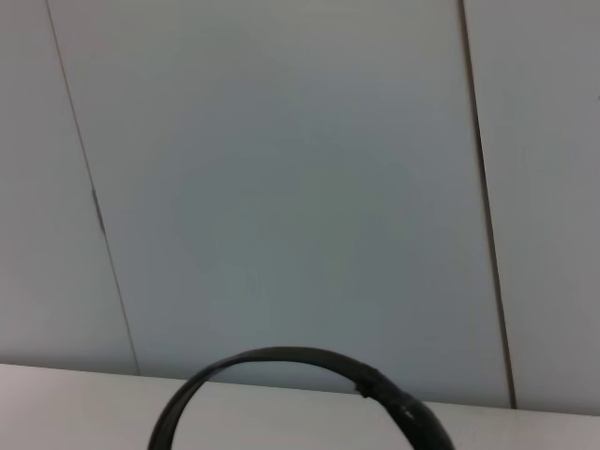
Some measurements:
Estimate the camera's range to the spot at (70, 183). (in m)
Estimated at 0.605 metres.
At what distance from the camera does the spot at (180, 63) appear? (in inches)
Approximately 19.8 inches.
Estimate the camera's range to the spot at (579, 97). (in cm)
I'd estimate 35.9 centimetres.
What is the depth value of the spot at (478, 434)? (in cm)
40.0 centimetres.
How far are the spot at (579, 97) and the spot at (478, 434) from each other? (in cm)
Approximately 23.5 centimetres.
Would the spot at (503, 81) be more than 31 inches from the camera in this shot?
no
